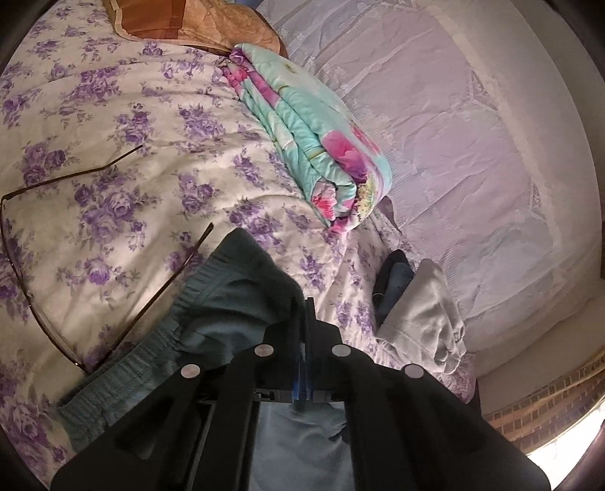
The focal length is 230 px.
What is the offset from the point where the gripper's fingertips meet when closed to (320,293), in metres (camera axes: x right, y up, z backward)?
(0.026, -0.023, -0.161)

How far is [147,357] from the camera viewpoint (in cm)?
10.7

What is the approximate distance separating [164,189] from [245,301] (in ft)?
0.39

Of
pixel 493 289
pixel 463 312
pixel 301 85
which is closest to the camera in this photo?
pixel 301 85

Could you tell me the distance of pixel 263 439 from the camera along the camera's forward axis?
143 millimetres

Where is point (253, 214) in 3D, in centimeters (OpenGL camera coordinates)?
(-5.3, 3.8, -25.7)

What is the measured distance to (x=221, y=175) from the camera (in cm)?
23.9

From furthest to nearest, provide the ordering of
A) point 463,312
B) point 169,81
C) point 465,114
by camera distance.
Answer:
point 463,312, point 465,114, point 169,81

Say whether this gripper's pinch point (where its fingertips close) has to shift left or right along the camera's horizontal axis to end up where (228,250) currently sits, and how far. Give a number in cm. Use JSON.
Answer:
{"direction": "left", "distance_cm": 4.7}

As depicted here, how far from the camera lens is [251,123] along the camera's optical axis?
33.4 cm

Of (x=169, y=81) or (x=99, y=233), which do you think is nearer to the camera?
(x=99, y=233)

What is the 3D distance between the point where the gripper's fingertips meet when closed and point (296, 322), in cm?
3.0

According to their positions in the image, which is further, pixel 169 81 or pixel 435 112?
pixel 435 112

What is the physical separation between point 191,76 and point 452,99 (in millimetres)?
715

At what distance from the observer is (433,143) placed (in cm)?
59.7

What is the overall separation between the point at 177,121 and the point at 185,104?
0.04 meters

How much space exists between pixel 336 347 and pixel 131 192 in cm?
17.8

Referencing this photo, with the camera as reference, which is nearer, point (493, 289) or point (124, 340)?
point (124, 340)

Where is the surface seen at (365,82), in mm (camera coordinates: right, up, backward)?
(207, 532, -587)

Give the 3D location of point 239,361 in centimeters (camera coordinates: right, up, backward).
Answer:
(-2.1, -3.9, -7.2)

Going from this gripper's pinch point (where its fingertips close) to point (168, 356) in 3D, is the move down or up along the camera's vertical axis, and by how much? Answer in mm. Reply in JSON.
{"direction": "down", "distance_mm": 33}

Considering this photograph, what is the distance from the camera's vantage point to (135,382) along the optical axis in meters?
0.09

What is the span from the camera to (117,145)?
140 millimetres

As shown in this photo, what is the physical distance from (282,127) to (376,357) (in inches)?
17.21

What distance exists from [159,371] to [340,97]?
2.673 ft

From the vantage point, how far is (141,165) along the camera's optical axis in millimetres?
159

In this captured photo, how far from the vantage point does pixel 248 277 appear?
0.488ft
